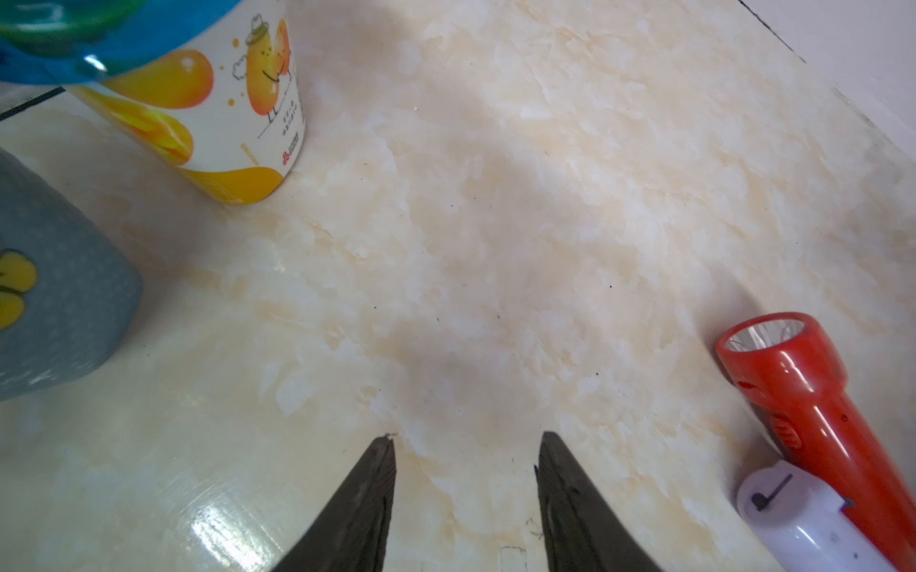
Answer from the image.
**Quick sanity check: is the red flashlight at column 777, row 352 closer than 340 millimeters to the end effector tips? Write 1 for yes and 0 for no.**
1

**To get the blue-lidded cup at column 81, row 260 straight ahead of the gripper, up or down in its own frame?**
up

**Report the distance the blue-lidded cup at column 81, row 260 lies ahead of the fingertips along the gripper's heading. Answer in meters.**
~0.025 meters

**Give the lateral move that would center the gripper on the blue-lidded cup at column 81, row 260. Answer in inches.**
left by 4.5 inches

